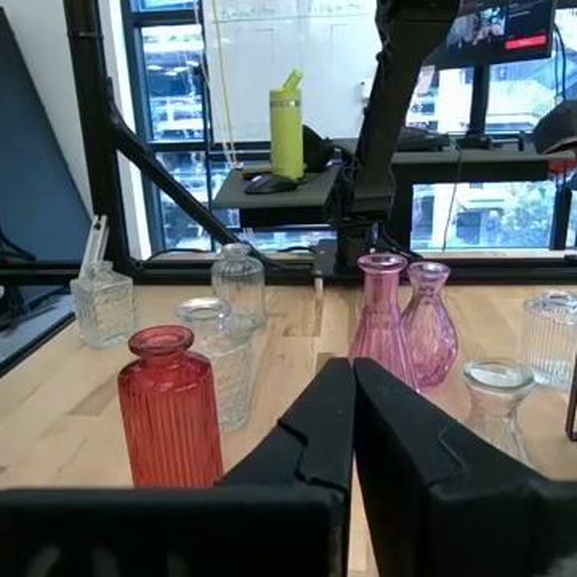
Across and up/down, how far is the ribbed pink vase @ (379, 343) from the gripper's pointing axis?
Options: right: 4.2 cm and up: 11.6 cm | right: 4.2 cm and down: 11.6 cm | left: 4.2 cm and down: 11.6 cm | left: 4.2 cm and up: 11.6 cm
right: 4.2 cm and down: 11.6 cm
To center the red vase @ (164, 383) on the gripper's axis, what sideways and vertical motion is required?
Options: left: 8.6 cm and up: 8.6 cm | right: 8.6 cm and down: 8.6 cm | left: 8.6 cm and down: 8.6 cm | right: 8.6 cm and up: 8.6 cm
left: 8.6 cm and down: 8.6 cm
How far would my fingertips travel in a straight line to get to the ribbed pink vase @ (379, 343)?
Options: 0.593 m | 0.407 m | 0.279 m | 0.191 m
0.279 m
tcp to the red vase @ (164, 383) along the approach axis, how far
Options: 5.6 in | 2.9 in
5.6 in
